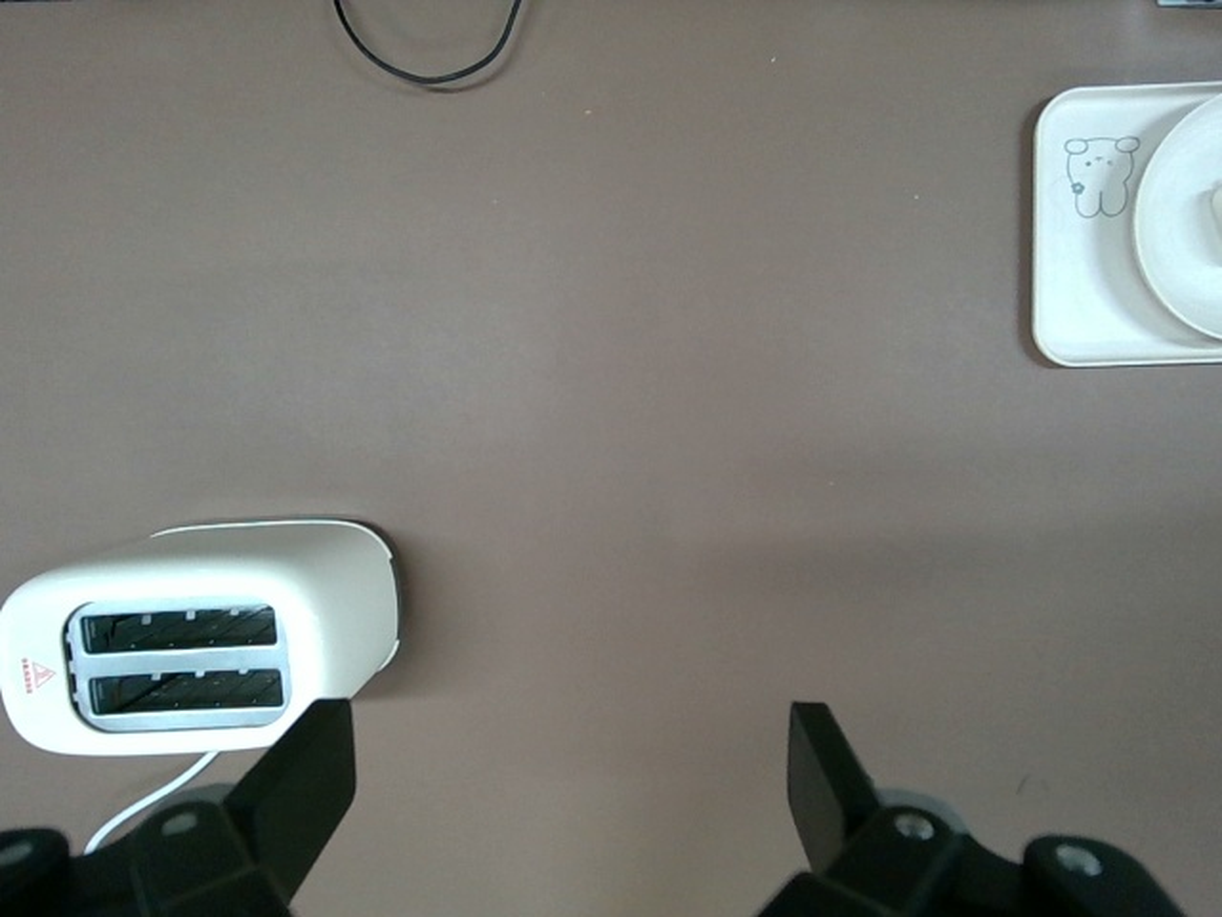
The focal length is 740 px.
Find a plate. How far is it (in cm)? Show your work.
Location: (1177, 220)
Edges: (1178, 125), (1178, 316)
Size in the image = 316 - 125 = 191 px
Actual size ≈ 15.1 cm
Distance = focal length · actual size / size in the image = 740 · 15.1 / 191 = 58.5 cm
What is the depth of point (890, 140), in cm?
60.2
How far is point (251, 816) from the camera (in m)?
0.115
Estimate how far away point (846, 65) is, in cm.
59.8
